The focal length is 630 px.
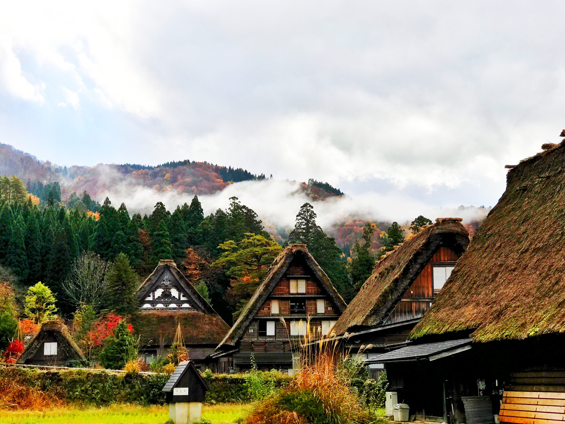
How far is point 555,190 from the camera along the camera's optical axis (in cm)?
1750

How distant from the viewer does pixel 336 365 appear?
22406 millimetres

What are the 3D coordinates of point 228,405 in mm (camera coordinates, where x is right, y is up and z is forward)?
(-1868, -6663, 21812)

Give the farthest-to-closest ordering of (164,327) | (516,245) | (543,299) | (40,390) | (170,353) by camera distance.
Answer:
(164,327), (170,353), (40,390), (516,245), (543,299)

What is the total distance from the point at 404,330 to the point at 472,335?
34.2ft

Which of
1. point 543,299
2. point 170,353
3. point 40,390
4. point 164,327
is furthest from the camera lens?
point 164,327

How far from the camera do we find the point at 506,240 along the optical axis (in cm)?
1834

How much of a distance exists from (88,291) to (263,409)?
49838 millimetres

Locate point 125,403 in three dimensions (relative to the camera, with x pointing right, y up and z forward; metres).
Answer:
(-5.26, -6.37, 21.17)

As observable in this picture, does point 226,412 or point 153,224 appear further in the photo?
point 153,224

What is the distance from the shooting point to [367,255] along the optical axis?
184 ft

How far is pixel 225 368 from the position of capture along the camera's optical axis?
3684cm

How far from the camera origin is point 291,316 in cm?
3462

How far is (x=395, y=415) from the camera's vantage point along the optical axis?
60.4 feet

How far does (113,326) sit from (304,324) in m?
12.5

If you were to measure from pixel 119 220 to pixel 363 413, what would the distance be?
61512mm

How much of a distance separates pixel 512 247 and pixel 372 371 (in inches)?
381

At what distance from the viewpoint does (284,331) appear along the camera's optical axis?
34938 millimetres

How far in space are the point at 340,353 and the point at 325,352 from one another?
40.3 ft

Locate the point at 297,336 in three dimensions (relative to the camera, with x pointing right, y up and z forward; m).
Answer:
(0.84, -6.86, 35.00)

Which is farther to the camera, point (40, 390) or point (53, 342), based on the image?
point (53, 342)

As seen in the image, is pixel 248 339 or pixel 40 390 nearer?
pixel 40 390

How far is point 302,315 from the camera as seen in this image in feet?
115
